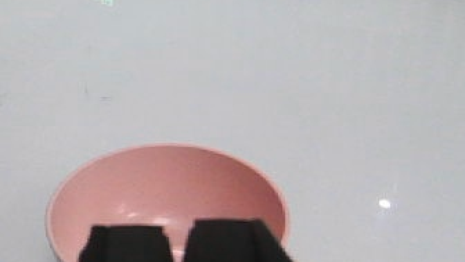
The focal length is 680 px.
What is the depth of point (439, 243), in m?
0.445
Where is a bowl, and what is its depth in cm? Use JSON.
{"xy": [170, 186], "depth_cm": 44.1}
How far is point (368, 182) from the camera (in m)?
0.504
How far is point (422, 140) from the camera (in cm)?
55.6
